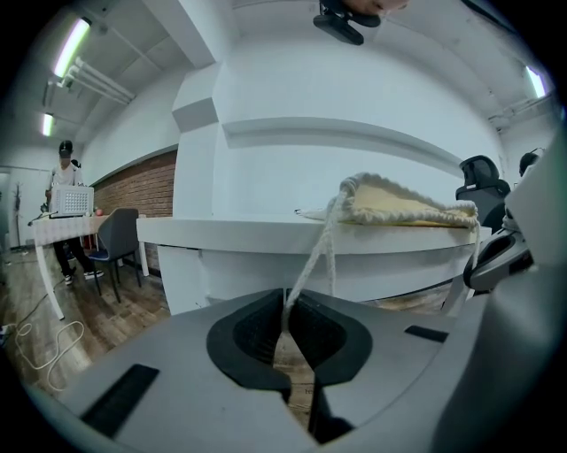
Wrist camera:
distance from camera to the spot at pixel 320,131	98 centimetres
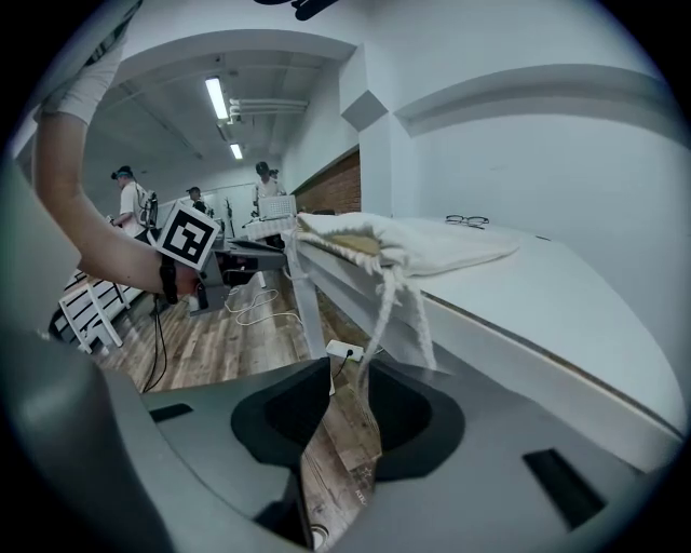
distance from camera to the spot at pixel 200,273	19 centimetres
